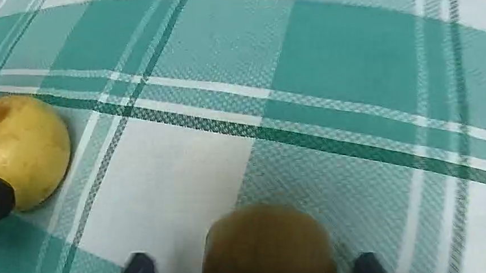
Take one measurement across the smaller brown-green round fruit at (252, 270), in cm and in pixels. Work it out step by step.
Physical span ≈ 4.4 cm
Opposite edges: (202, 270), (338, 270)
Span in the image = 338 - 202 = 136 px
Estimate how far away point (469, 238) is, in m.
0.126
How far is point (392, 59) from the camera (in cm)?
16.7
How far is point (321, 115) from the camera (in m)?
0.162
